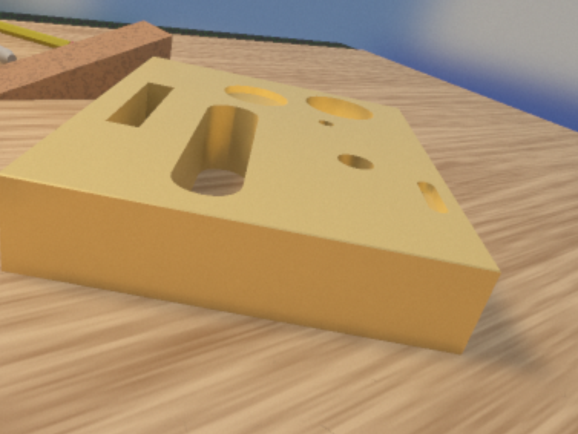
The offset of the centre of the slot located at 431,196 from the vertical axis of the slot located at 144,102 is 14 cm.
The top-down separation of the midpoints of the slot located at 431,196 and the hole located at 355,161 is 4 cm.
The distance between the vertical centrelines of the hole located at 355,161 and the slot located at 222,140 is 6 cm.
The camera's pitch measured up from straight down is 64 deg.
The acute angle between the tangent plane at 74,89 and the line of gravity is 0 deg.
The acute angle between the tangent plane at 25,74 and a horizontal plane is 20 deg.
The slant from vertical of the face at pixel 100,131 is 90 deg.
